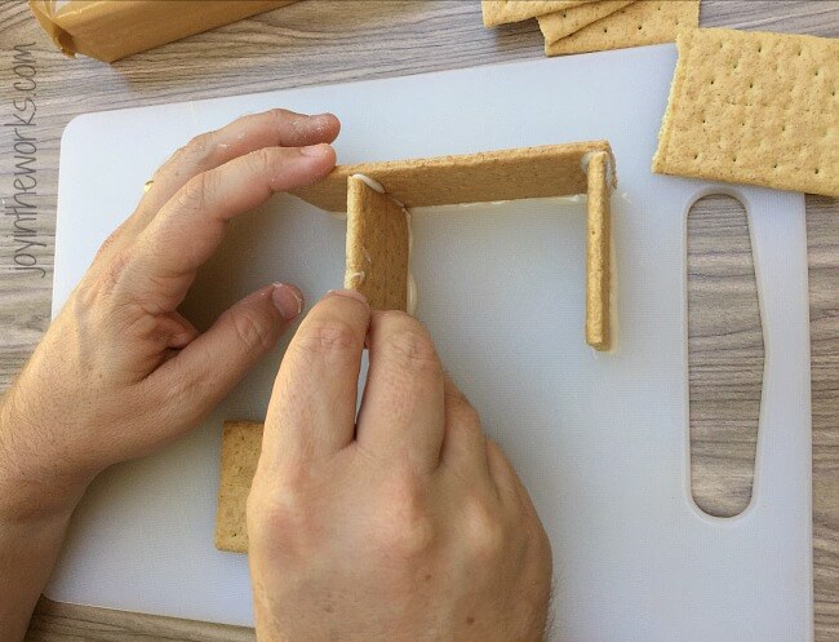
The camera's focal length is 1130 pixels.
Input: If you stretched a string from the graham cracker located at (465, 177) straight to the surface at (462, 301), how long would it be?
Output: 6.1 cm
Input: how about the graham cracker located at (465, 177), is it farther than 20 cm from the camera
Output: yes
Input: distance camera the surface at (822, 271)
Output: 43.9 cm
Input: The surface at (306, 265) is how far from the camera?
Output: 48.9 cm
